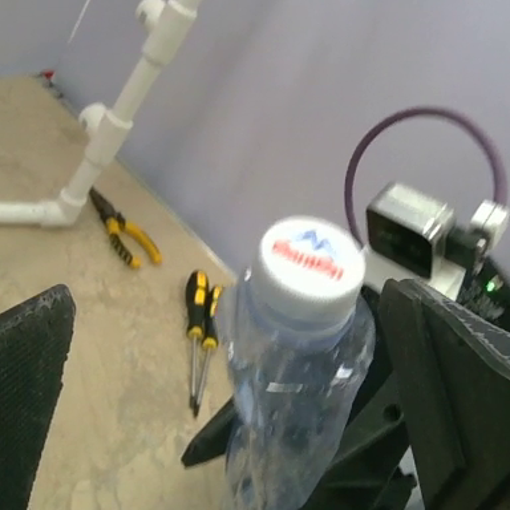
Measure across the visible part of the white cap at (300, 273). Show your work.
Actual size ~ 2.7 cm
Endpoints: (257, 260), (359, 292)
Size in the image = sqrt((359 - 257)**2 + (292 - 260)**2) = 107 px
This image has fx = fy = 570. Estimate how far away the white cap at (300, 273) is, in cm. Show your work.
Distance from the camera = focal length * actual size / size in the image = 570 * 2.7 / 107 = 14.4 cm
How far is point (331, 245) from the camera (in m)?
0.147
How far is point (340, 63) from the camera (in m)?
0.780
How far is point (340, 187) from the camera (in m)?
0.817
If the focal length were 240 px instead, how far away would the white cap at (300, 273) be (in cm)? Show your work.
Distance from the camera = focal length * actual size / size in the image = 240 * 2.7 / 107 = 6.1 cm
